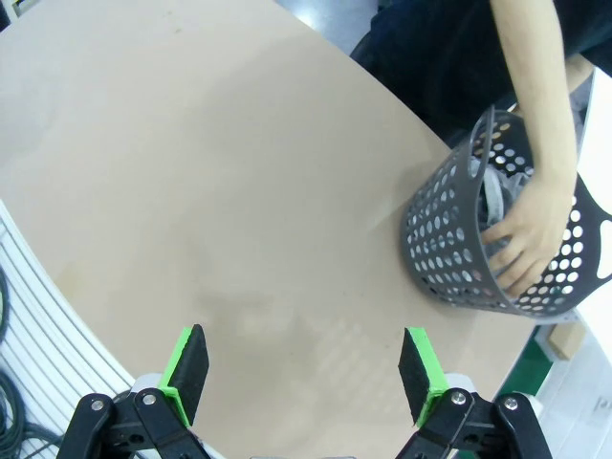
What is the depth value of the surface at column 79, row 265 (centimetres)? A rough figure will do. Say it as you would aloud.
thirty-nine centimetres
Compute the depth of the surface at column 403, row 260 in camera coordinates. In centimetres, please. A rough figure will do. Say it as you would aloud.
forty-nine centimetres
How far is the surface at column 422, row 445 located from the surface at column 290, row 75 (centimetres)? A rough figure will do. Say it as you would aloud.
fifty-five centimetres
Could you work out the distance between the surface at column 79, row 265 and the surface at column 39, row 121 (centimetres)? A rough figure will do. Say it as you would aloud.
twenty-five centimetres
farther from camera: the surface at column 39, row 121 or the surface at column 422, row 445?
the surface at column 39, row 121
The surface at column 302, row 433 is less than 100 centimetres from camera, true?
yes
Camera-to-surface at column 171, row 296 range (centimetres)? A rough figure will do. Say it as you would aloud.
forty-one centimetres
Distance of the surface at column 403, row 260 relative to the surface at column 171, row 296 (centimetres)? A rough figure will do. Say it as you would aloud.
thirty-two centimetres
